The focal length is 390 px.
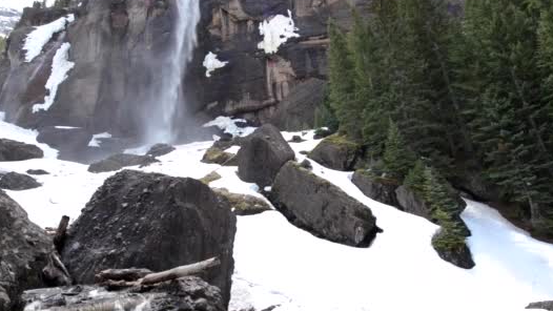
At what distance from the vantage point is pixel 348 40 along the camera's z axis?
3330 cm

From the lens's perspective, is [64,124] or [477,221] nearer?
[477,221]

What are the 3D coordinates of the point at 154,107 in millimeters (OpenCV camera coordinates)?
(-18041, -7039, 57454)

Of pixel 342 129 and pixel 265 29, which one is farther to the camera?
pixel 265 29

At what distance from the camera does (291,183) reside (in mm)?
20017

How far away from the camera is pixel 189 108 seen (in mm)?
58443

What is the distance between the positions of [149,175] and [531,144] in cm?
1942

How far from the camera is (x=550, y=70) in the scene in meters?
19.0

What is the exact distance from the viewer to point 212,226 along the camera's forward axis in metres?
10.4

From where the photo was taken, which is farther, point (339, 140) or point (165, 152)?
point (165, 152)

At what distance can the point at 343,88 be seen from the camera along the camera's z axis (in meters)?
32.4

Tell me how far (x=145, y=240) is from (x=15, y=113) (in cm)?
6008

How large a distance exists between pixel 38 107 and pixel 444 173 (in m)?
55.4

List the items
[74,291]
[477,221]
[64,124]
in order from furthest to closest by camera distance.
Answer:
[64,124] > [477,221] > [74,291]

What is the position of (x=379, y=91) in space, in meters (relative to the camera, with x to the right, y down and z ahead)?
(7.35, -4.55, 27.81)

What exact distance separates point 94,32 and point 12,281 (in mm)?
62151

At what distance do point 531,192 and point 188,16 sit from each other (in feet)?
180

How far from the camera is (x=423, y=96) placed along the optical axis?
26250 mm

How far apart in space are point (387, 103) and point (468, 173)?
6802 millimetres

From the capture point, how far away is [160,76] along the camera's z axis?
5820 cm

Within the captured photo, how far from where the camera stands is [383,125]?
25.8 metres

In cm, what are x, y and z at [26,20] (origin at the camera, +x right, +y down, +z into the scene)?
(-4554, -2463, 7162)

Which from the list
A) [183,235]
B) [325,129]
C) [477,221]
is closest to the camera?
[183,235]
